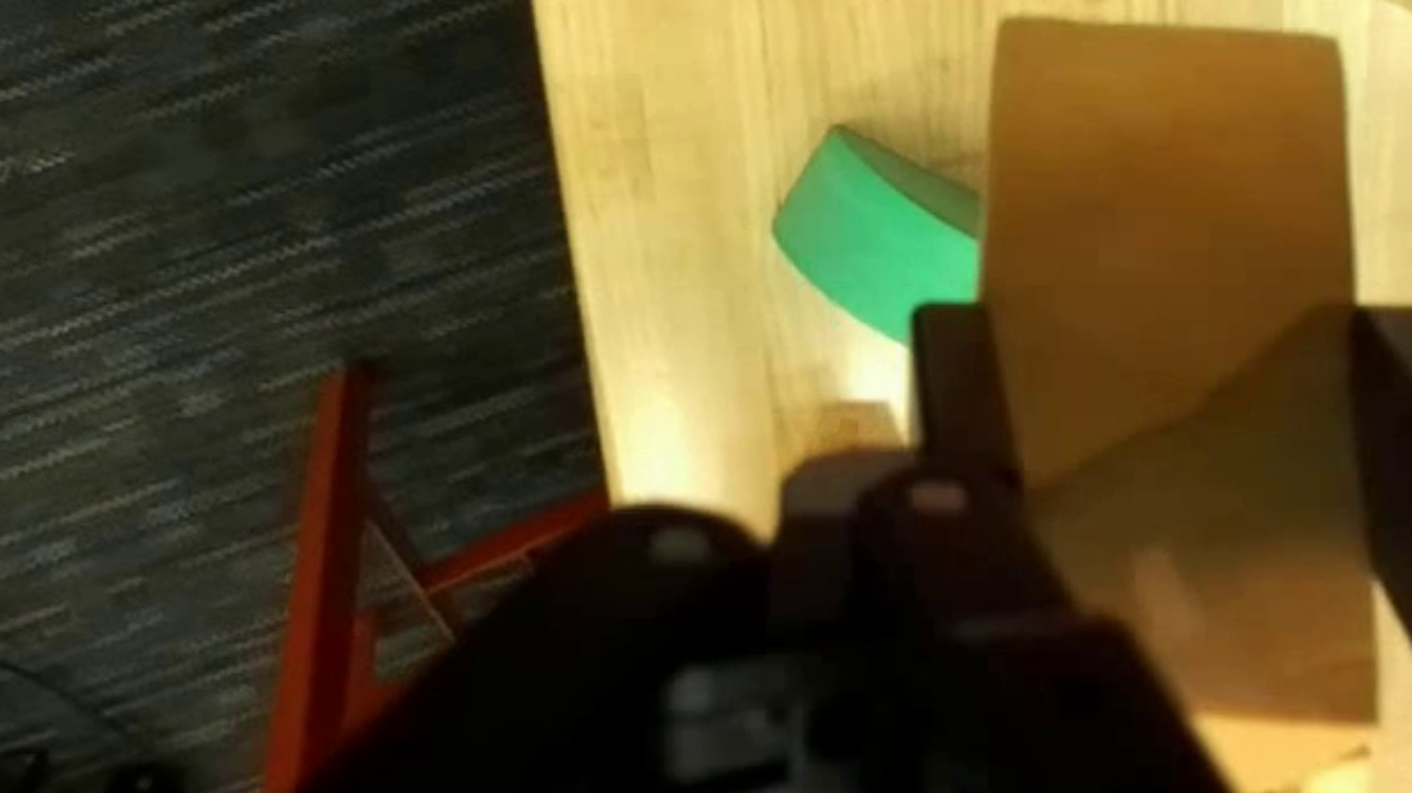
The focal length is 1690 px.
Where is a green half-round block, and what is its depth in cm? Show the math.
Location: (877, 236)
Opposite edges: (841, 310), (925, 170)
Size in pixels = √((925 − 841)² + (310 − 170)²) = 163 px
Physical size ≈ 4.5 cm
Depth = focal length × physical size / size in pixels = 1690 × 4.5 / 163 = 46.7 cm
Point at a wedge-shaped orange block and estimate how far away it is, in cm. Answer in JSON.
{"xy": [1175, 210], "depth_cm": 17.5}
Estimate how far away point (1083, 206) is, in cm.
17.5
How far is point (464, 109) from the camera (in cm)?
144.9
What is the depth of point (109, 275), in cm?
145.1
